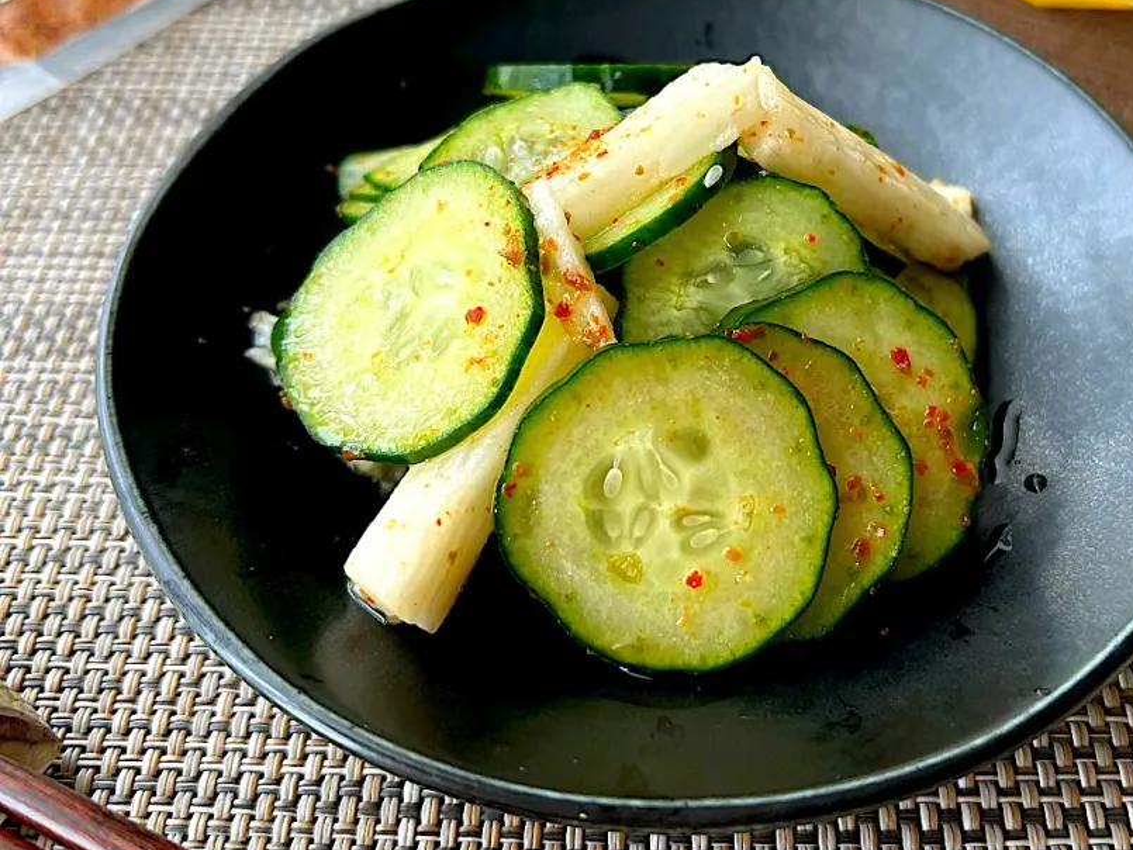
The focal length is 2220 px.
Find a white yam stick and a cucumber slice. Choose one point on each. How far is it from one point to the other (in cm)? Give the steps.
White yam stick: pixel (473, 469), depth ≈ 28.4 cm
Cucumber slice: pixel (670, 504), depth ≈ 27.8 cm
Difference in the image plane ≈ 2.6 cm
Depth difference = 28.4 - 27.8 = 0.6 cm
Straight-line distance = √(difference in the image plane² + depth difference²) = √(2.6² + 0.6²) = 2.7 cm
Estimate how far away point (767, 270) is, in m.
0.306
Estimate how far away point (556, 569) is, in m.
0.275
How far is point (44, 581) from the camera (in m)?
0.317
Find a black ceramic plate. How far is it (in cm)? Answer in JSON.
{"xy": [514, 671], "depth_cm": 27.8}
